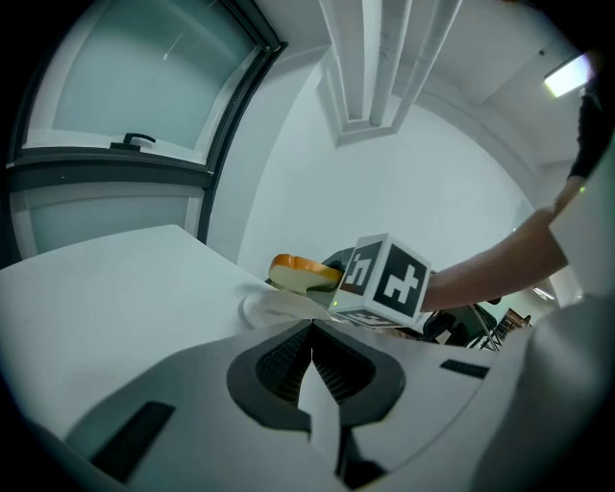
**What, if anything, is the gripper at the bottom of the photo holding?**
The gripper doesn't appear to be holding anything.

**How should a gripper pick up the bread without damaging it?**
Grip it gently by its sides.

**The bread located at (302, 273) closer than 14 centimetres to the lens? (Y/N)**
N

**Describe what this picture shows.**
A fisheye view over a gripper shows a white table with a slice of bread and a white plate, a cube with black-and-white markers, a person's arm, and a frosted window in a white room.

**How far into the scene is the plate located at (269, 309), counting from the camera? Use a full sentence.**
The plate located at (269, 309) lies at roughly 25.5 centimetres from the camera.

**Check if pixel (323, 132) is closer to camera than pixel (432, 250). (Y/N)**
Y

